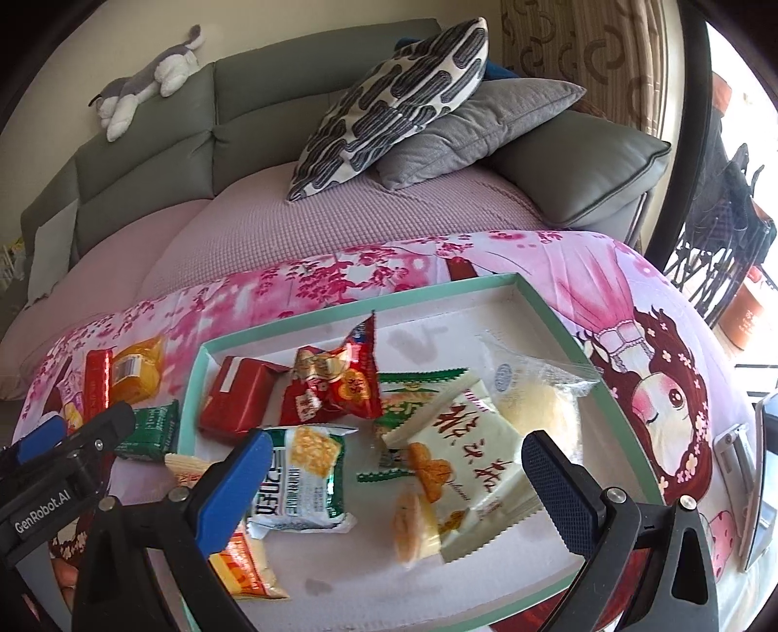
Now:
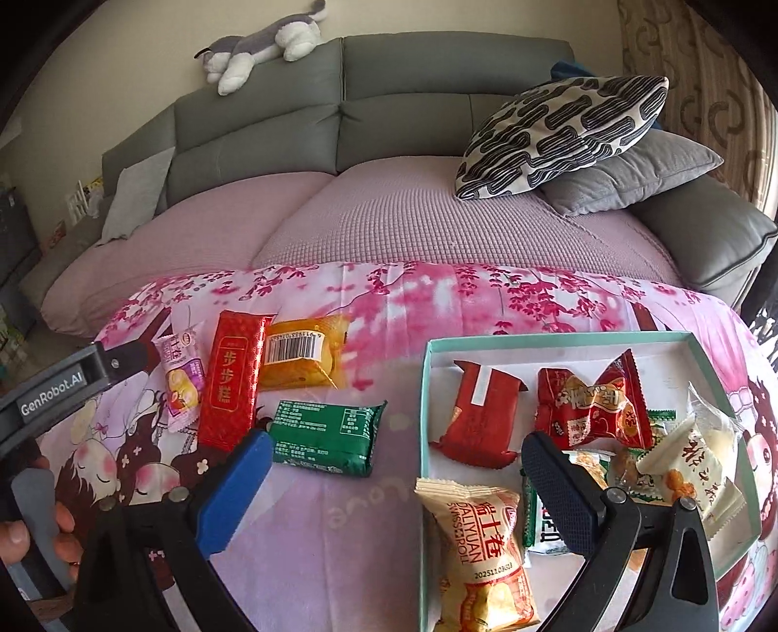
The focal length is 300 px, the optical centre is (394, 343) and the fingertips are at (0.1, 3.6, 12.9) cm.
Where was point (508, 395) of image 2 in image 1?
[251, 379]
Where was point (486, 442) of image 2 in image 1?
[226, 423]
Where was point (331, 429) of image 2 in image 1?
[140, 426]
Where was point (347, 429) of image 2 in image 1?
[148, 424]
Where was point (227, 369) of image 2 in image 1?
[92, 395]
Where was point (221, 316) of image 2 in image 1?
[88, 355]
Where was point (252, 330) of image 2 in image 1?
[102, 362]
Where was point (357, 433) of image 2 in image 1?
[153, 426]
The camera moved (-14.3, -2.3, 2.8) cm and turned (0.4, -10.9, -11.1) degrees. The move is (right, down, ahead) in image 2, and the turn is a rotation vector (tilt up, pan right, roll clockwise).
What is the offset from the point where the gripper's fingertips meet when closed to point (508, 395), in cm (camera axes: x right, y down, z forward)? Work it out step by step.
Same point in image 1: (251, 379)
Lens distortion: too large to triangulate
Estimated depth ≈ 18.3 cm
Right of the camera ≈ 7.4 cm
Down from the camera ≈ 3.4 cm
Offset = (right, down, depth) − fingertips = (7.4, 3.4, 18.3) − (0.1, 3.6, 12.9) = (7.3, -0.2, 5.4) cm
Between the fingers? no
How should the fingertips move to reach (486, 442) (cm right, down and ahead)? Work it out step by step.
Same point in image 1: (226, 423)
Lens distortion: too large to triangulate
Estimated depth ≈ 16.4 cm
Right of the camera ≈ 5.4 cm
Down from the camera ≈ 5.8 cm
Offset = (right, down, depth) − fingertips = (5.4, 5.8, 16.4) − (0.1, 3.6, 12.9) = (5.3, 2.2, 3.5) cm
Between the fingers? no
